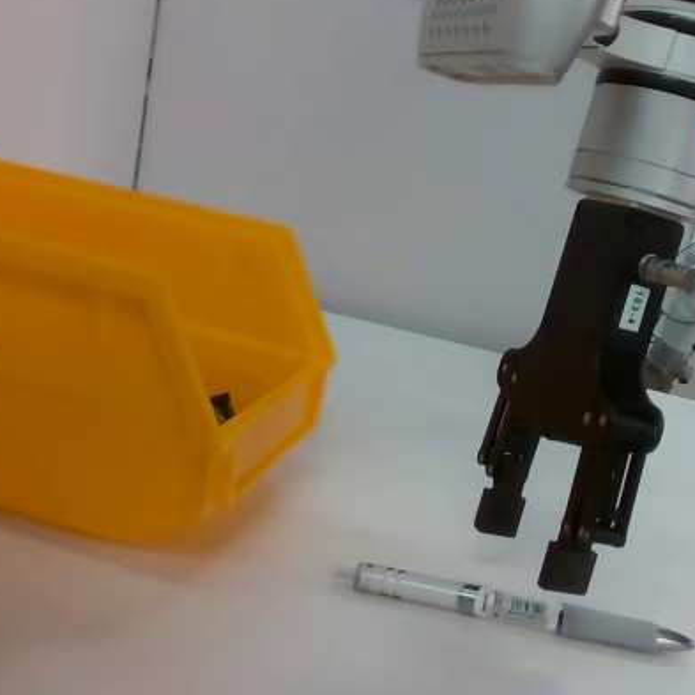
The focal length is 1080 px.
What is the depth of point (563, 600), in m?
0.464
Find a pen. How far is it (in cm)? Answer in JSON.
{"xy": [519, 609], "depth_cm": 43.6}
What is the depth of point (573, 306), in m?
0.404
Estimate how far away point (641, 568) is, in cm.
50.5
